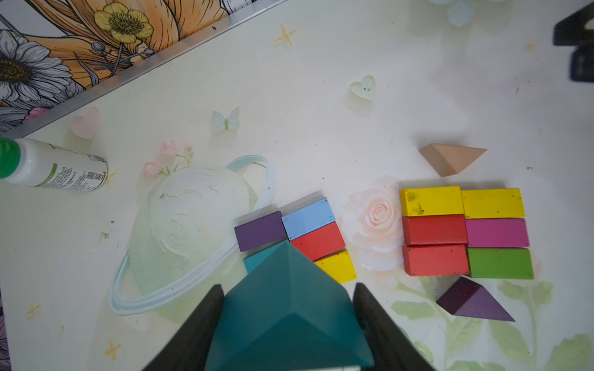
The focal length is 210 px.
Find the depth of the spot at [84, 169]. Give it in inches. Roughly is fine. Say it as you would aloud.
Eleven inches
Please determine how far apart the spot at [468, 316] and the teal triangle @ [289, 321] are. Give it in inches. Roughly is fine. Say it as you would aloud.
Ten inches
Which is nearer to us in this shot, the teal triangle @ [289, 321] or the spot at [88, 104]?
The teal triangle @ [289, 321]
Determine whether the spot at [472, 103] or the spot at [468, 316] is closer to the camera.
The spot at [468, 316]
The spot at [295, 141] is how far from the camera (inches)? Roughly is fine. Say it as you would aloud.
Eleven inches
Camera-to-spot at [107, 183] range (inches)? Roughly is fine. Say it as you would aloud.
Twelve inches
